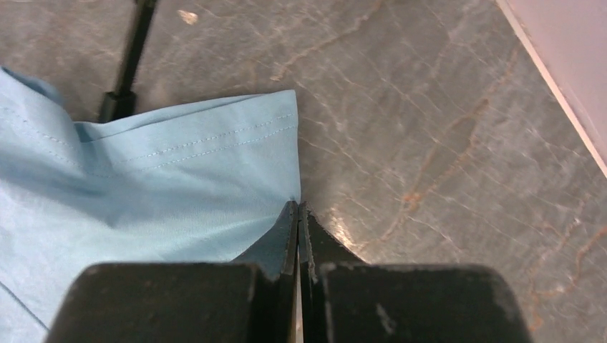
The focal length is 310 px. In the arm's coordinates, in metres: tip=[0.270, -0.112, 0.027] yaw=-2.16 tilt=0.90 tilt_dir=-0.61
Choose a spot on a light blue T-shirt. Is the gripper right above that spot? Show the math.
Light blue T-shirt: at (161, 186)
Where the gripper would land: (297, 203)
Error right in the image ≈ -0.072 m
Error up in the image ≈ 0.009 m
Image right, in the arm's axes = (cos(yaw), sin(yaw)) = (cos(-2.16), sin(-2.16)) = (-0.556, -0.831)
Image up, in the arm's axes = (-sin(yaw), cos(yaw)) = (0.831, -0.556)
Move = error right · image right + error up · image up = -0.072 · (-0.556, -0.831) + 0.009 · (0.831, -0.556) = (0.048, 0.055) m
Goal = tip + move = (0.270, -0.112) + (0.048, 0.055) = (0.318, -0.057) m
Distance to move = √(0.048² + 0.055²) = 0.073 m
Lined up (within 0.02 m)? 0.073 ≥ 0.02, so no
